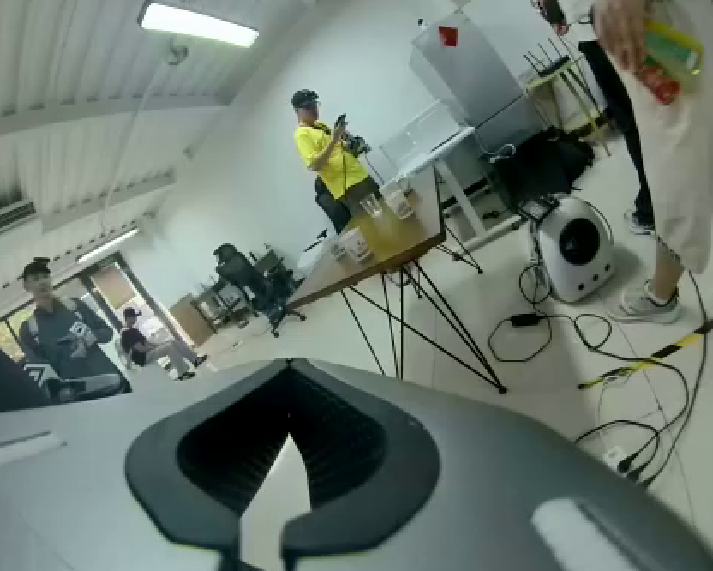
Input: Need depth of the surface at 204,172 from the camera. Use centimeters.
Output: Around 323.3 centimeters
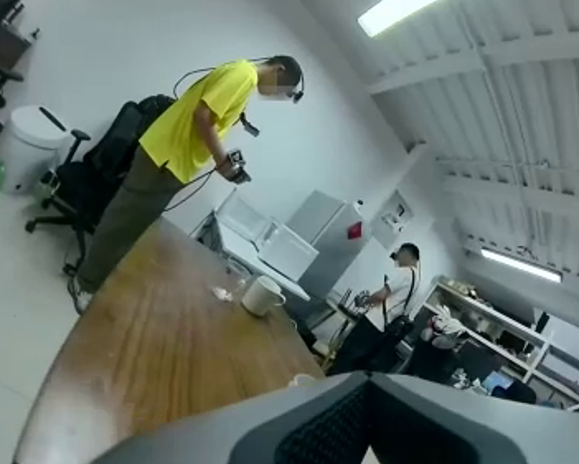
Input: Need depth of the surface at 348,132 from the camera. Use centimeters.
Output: Around 251.6 centimeters
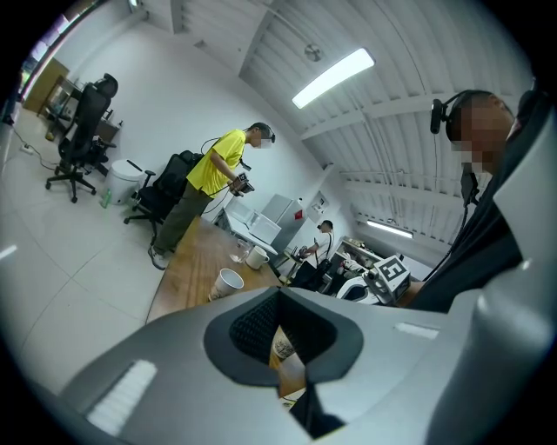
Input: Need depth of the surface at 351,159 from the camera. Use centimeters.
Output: Around 227.5 centimeters
